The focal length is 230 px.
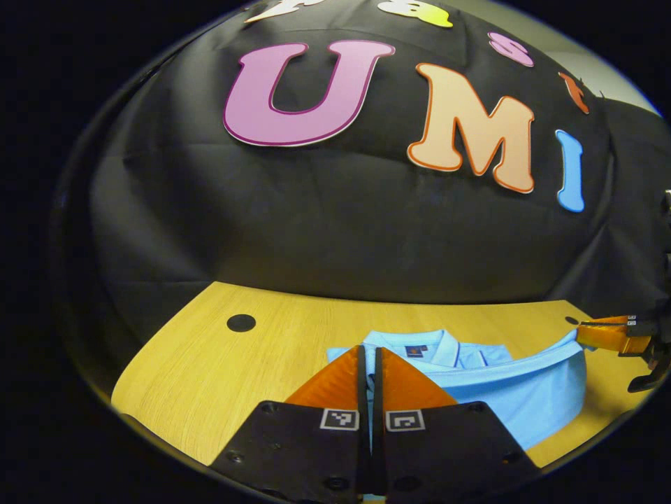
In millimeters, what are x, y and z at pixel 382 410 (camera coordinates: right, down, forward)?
(16, 75, 69)

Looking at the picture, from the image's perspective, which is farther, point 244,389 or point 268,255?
point 268,255

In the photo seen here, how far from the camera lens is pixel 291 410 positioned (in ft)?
0.21

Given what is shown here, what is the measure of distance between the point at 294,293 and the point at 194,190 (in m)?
0.34

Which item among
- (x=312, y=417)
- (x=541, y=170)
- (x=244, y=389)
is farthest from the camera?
(x=541, y=170)

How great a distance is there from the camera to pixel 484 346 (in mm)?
296

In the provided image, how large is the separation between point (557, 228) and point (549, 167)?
177mm

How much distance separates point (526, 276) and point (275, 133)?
0.68 meters

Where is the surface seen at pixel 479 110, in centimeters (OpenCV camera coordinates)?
(27.0, -33.7, 29.5)

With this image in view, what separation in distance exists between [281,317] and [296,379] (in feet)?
0.52

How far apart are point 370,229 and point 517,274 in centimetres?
39.3

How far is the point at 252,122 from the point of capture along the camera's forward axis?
0.34 meters

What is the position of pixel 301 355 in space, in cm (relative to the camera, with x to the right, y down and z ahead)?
(-5.7, 17.2, 30.0)

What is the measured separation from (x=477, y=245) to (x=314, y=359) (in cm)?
39.8

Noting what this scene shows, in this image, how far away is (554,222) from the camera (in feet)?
1.11

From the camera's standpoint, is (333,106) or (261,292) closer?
(333,106)

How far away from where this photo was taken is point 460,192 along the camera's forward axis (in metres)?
0.37

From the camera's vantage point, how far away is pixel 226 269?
1.540ft

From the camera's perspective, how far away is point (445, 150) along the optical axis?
340 millimetres

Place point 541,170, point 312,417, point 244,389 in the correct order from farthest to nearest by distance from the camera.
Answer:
point 541,170, point 244,389, point 312,417

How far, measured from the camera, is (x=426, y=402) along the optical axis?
2.80 inches

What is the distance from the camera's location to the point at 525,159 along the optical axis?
313mm

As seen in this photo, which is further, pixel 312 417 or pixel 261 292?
pixel 261 292
